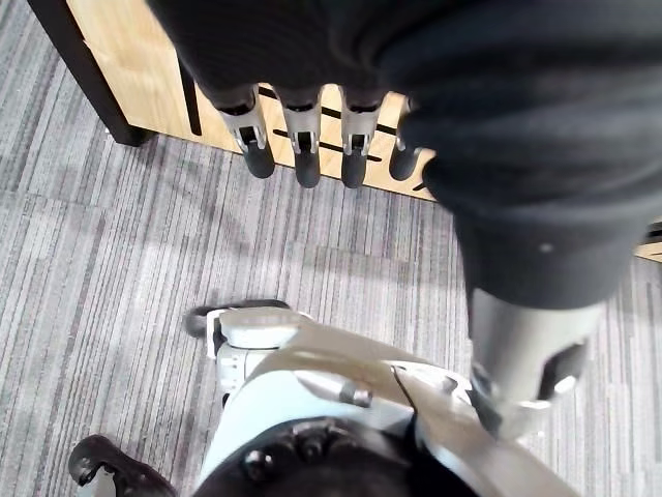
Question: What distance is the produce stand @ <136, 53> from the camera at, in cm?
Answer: Approx. 34.7 cm.

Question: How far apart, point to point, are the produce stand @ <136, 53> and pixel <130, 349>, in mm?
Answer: Approx. 409 mm.

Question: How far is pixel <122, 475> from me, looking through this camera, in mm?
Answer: Approx. 438 mm.

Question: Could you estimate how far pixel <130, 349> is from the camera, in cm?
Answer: Approx. 49.0 cm.

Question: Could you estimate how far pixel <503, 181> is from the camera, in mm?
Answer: Approx. 51 mm.

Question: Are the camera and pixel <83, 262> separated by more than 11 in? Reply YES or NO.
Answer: YES.

